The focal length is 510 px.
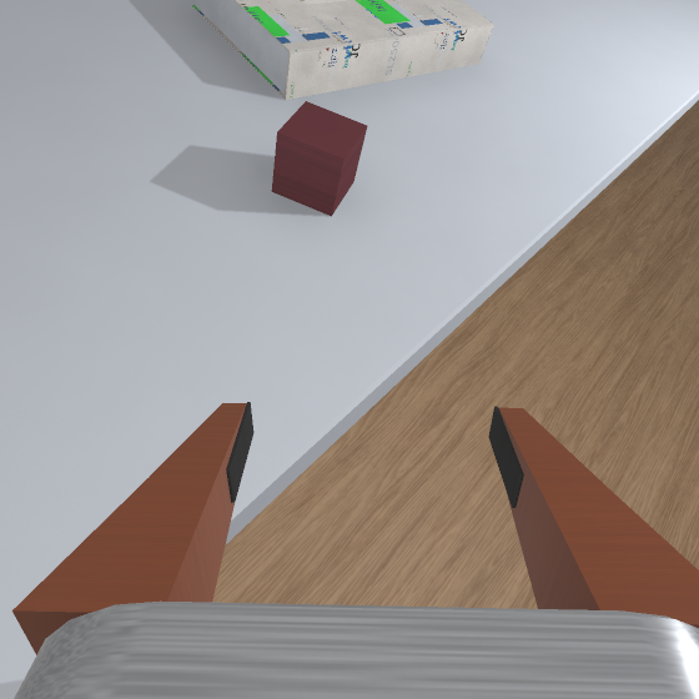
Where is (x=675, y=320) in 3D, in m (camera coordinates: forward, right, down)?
(1.397, 0.892, -0.080)

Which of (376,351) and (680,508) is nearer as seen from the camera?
(376,351)

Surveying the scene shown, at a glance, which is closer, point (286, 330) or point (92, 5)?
point (286, 330)

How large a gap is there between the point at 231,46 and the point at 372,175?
0.162 metres

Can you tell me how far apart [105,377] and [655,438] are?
1239 millimetres

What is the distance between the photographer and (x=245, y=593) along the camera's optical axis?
80.3cm

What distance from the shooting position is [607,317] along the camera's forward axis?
134.7 cm

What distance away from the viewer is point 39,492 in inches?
6.91

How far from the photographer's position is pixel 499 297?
1.310 meters

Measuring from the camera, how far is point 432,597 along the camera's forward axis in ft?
2.807

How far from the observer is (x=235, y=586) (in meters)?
0.807

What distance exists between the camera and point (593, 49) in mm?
515

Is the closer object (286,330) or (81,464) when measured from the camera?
(81,464)

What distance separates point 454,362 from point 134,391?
3.303ft

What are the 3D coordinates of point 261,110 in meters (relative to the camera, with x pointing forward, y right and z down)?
(0.336, -0.058, -0.157)

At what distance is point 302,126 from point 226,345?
12.6cm

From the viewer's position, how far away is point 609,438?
44.08 inches
